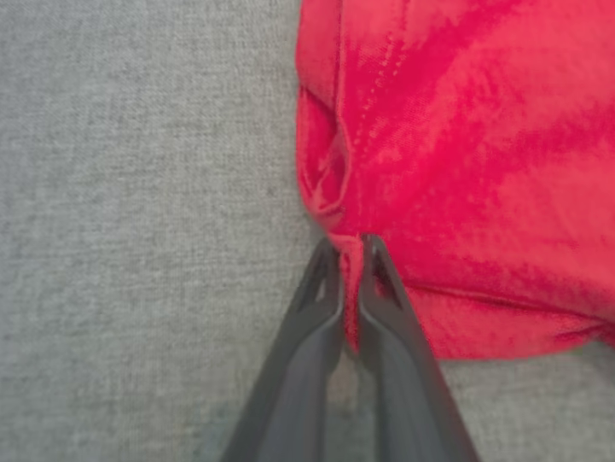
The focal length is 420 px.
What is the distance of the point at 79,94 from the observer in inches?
4.63

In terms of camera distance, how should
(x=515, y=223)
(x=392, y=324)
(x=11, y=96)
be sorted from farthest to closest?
(x=11, y=96) → (x=515, y=223) → (x=392, y=324)

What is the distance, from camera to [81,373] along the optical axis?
9.0cm

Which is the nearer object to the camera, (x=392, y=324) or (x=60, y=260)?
(x=392, y=324)

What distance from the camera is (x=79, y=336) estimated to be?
0.304 ft

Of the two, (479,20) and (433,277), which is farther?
(479,20)

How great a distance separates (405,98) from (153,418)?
94mm

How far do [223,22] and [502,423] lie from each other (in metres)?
0.13

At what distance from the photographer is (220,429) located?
0.279 ft

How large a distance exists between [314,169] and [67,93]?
74 millimetres

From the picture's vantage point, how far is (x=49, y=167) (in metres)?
0.11

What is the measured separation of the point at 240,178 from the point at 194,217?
15 mm

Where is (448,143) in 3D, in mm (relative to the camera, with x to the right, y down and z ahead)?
(36, -22, 103)

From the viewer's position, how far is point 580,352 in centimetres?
8.9

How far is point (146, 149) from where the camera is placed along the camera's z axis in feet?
0.36

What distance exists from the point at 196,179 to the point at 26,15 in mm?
85

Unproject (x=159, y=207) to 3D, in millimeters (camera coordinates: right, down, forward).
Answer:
(-36, -6, 103)

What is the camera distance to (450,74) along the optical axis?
109mm

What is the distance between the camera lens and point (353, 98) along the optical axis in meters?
0.10

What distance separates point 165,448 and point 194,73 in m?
0.10

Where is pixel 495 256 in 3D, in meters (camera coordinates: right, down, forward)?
(0.042, 0.006, 0.091)

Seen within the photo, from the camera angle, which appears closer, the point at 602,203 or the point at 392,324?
the point at 392,324

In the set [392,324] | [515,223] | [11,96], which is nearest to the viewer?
[392,324]
